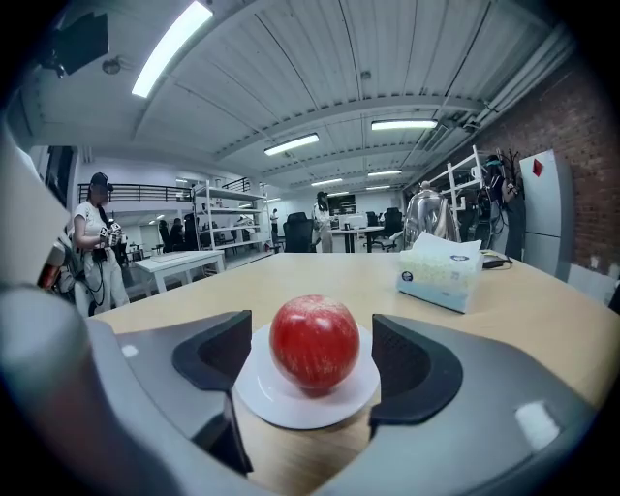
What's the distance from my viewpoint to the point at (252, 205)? Looks like 166.5 inches.
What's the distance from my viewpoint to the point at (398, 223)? Looks like 139.0 inches.
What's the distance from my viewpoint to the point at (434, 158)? Looks like 132.0 inches.
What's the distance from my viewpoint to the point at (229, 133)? Looks like 86.2 inches.
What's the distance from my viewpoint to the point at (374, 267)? Looks like 15.8 inches.
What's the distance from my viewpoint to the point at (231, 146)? Looks like 102.9 inches.
